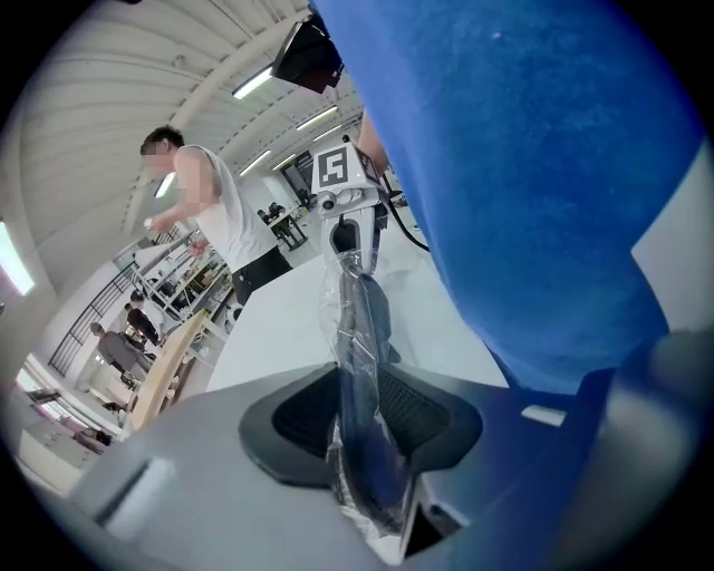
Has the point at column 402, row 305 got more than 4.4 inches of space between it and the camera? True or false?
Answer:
true
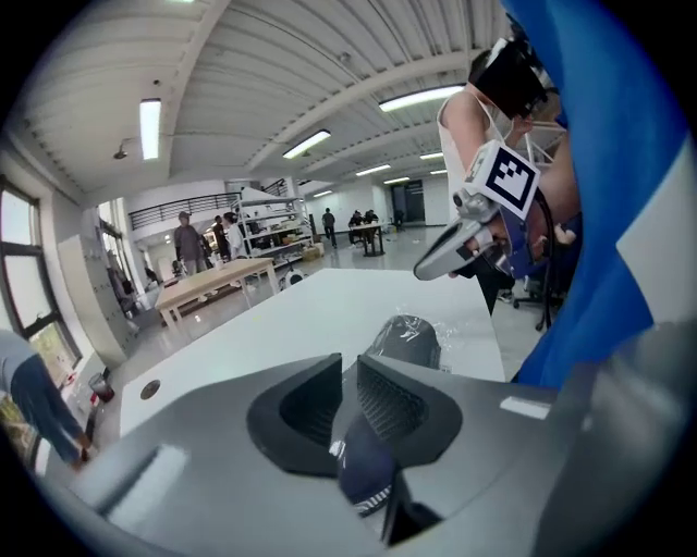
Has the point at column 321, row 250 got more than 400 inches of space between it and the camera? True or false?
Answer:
false
